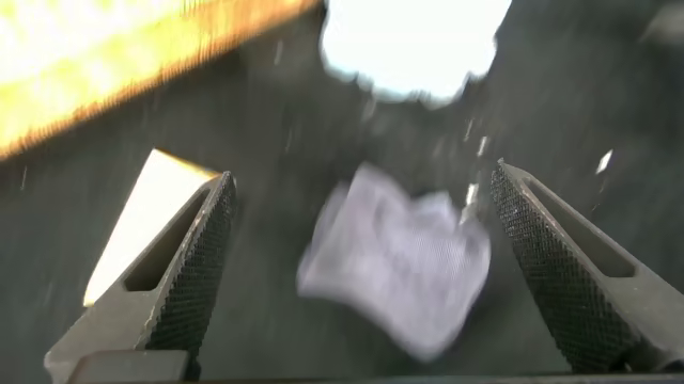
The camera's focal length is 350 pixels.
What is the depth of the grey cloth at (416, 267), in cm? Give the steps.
Physical size ≈ 12.3 cm
Endpoints: (319, 214), (474, 298)
Size in the image = √((474 − 319)² + (298 − 214)²) = 176 px
Distance = focal length × physical size ÷ size in the image = 350 × 12.3 ÷ 176 = 24.5 cm
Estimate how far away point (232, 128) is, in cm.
26.8
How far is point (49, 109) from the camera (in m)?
0.226
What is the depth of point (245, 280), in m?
0.246
